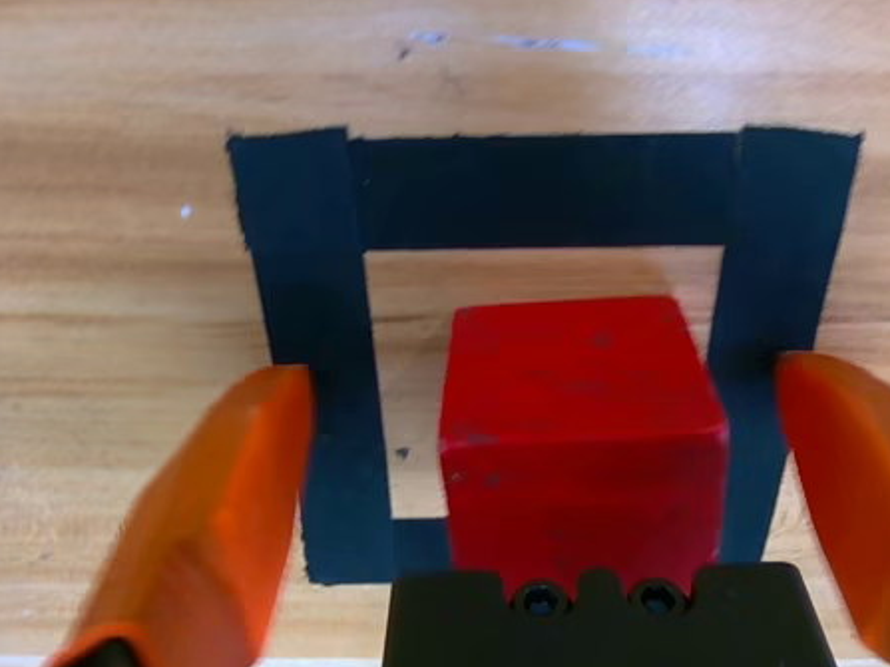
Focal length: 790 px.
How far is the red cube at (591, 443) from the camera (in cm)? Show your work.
True span ~ 3.9 cm
Endpoints: (439, 451), (727, 436)
Apparent span = sqrt((727 - 439)**2 + (451 - 436)**2) = 288 px
Distance from the camera = focal length * true span / apparent span = 790 * 3.9 / 288 = 10.7 cm
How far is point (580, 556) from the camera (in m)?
0.114
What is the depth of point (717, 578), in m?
0.069
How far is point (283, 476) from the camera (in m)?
0.121
